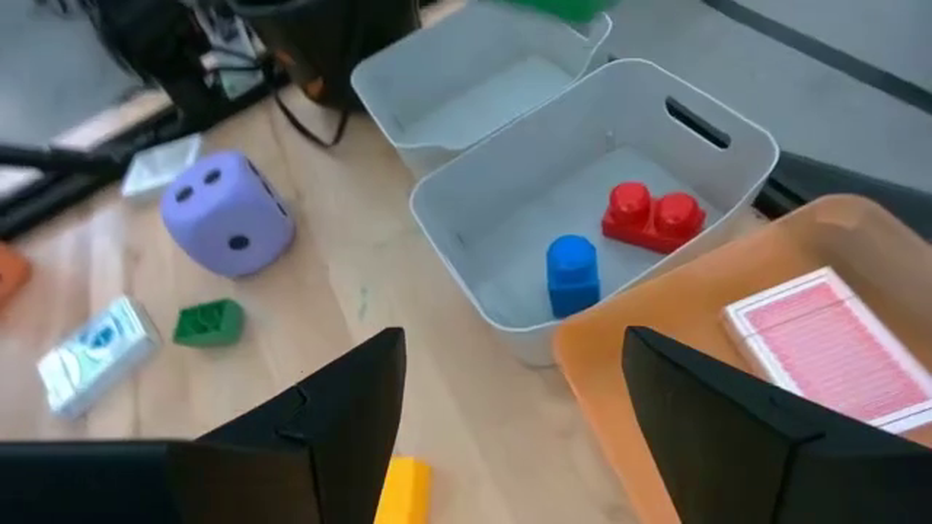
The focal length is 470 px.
Tell me the sideways distance I'd have to cover to line up with the pink card located at (823, 345).
Right 0.185 meters.
How far to go forward till I'm level with the pink card located at (823, 345)?
0.129 meters.
How far ahead along the tool axis is the blue brick located at (573, 274) from the TCP?
0.171 meters.
To point my fingers straight at the pink card located at (823, 345), up or down in my image?
Down.
How far is the blue brick located at (573, 274) laterally from where the fingertips are?
Right 0.053 meters.
What's the spacing between the jaw tips and the grey bin located at (561, 197)?
0.290 meters.
How much more forward travel do the fingers need to be level with the red brick located at (651, 214)?
0.222 meters.
Is the red brick located at (651, 214) right of the gripper or left of it?
Right.
